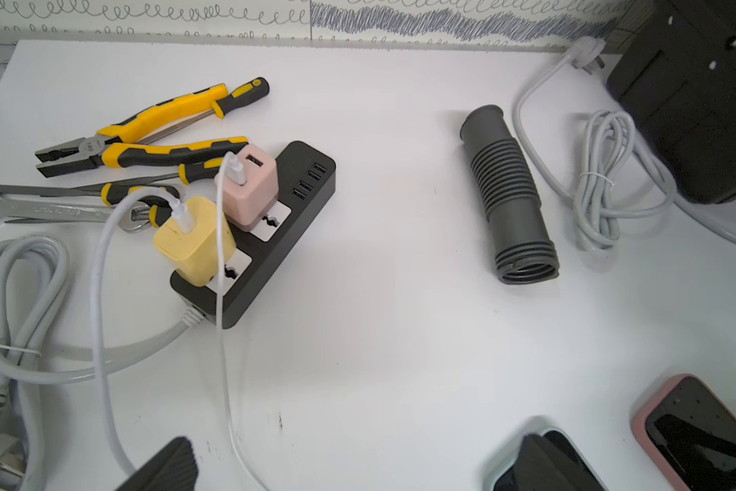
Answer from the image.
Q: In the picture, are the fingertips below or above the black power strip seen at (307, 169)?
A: The fingertips appear below the black power strip seen at (307, 169) in the picture.
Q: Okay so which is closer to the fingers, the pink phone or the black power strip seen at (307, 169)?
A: The black power strip is the closer one.
